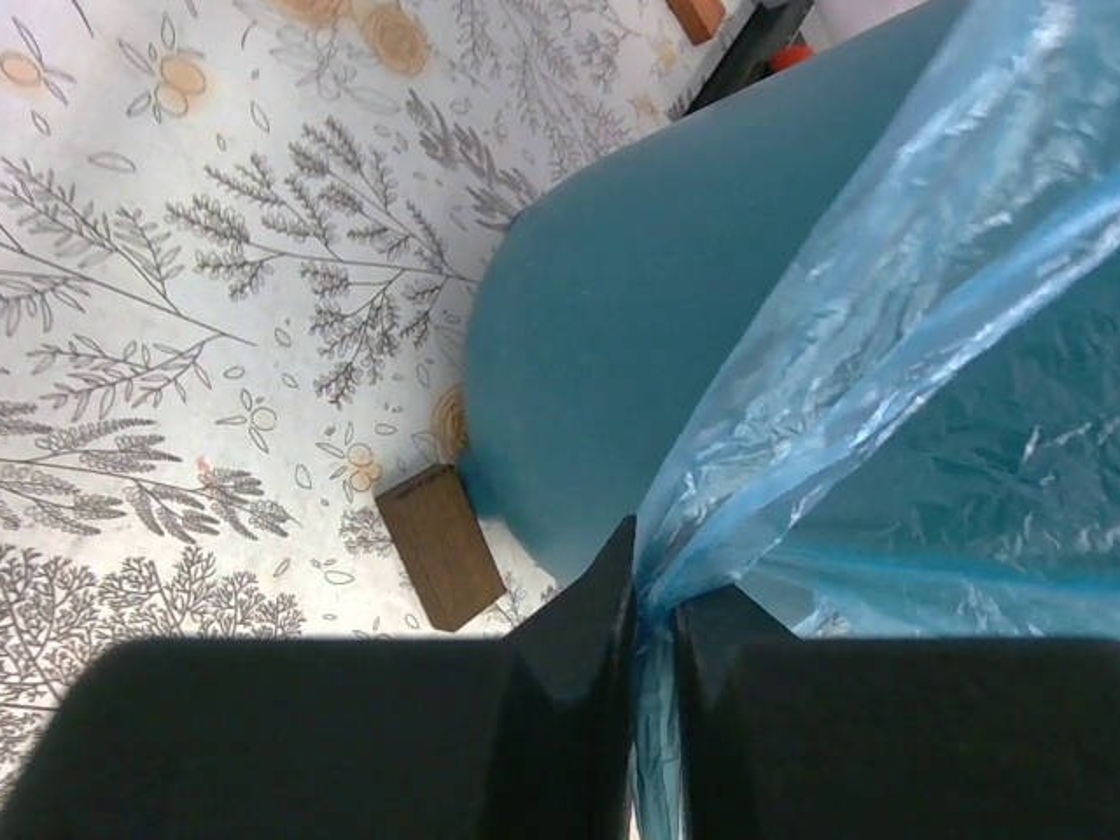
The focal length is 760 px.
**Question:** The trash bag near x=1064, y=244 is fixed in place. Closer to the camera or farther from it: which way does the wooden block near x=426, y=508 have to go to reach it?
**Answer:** closer

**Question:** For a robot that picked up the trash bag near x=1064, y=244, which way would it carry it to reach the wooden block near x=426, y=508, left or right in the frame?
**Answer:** left

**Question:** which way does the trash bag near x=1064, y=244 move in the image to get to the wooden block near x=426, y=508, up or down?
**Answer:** down

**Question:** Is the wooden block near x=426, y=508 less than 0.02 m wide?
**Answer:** no

